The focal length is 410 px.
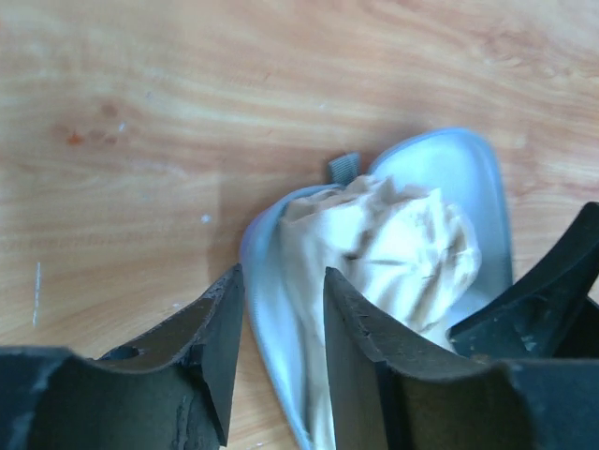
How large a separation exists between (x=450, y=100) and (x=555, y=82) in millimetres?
176

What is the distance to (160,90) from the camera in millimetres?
164

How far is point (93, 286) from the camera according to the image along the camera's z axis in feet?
0.503

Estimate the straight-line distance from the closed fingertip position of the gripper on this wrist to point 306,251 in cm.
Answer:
2.8

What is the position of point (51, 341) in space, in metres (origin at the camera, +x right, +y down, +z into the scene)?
(-0.092, 0.043, 0.146)

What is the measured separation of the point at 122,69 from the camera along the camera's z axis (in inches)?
6.08

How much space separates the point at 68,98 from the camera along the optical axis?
14.4 centimetres

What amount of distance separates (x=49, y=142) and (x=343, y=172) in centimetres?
14.1

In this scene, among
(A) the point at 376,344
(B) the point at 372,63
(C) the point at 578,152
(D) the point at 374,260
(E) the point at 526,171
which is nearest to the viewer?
(A) the point at 376,344

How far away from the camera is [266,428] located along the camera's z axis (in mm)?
209

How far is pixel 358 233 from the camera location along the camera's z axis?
179mm

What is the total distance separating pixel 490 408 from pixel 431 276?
0.160 m

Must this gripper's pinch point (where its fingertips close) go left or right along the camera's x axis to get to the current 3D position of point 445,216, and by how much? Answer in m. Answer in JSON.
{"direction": "right", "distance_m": 0.077}

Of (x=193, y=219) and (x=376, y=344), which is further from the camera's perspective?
(x=193, y=219)

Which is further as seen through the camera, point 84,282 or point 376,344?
point 84,282

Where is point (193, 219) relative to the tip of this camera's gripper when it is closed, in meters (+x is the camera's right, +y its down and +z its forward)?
(-0.041, -0.021, 0.027)

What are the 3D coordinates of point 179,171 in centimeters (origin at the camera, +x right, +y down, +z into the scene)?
(-5.1, -2.3, 17.1)

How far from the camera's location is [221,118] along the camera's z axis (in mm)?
181

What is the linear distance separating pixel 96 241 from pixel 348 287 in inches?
3.87

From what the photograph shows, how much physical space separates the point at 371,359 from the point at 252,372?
0.142 metres

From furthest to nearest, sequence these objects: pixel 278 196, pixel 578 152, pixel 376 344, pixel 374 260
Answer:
pixel 578 152 → pixel 278 196 → pixel 374 260 → pixel 376 344

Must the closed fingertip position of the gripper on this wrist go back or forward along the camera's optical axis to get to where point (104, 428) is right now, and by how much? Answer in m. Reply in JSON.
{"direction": "back", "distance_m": 0.107}

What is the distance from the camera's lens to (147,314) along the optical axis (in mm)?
167

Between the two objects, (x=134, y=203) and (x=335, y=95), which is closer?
(x=134, y=203)

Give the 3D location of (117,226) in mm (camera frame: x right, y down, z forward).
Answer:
(-72, 1, 157)

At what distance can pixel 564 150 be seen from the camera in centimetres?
41.1

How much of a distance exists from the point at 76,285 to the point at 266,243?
7.8cm
